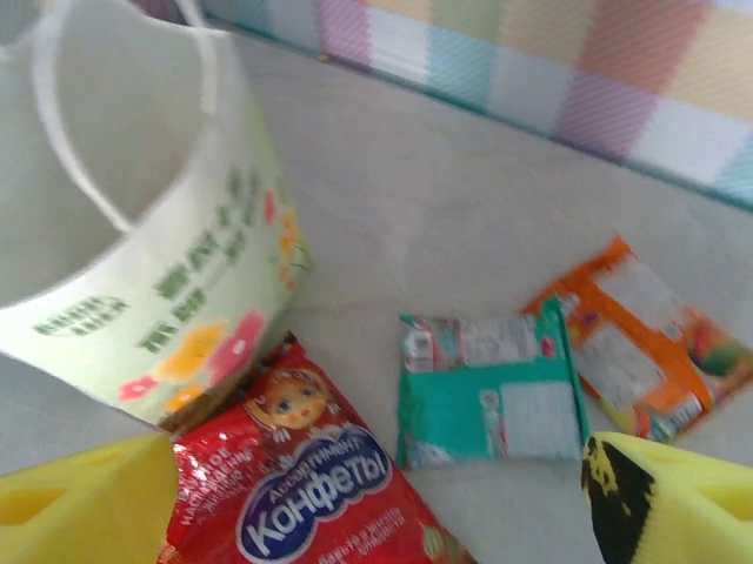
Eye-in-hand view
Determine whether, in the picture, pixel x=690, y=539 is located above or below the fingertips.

below

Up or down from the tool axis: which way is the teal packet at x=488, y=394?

down

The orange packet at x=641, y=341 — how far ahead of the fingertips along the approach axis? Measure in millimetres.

255 millimetres

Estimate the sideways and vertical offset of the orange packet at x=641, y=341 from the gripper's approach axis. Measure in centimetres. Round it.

22 centimetres to the right, 14 centimetres down

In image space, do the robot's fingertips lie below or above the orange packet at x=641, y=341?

below

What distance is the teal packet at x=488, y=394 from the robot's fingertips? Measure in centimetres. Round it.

29 centimetres

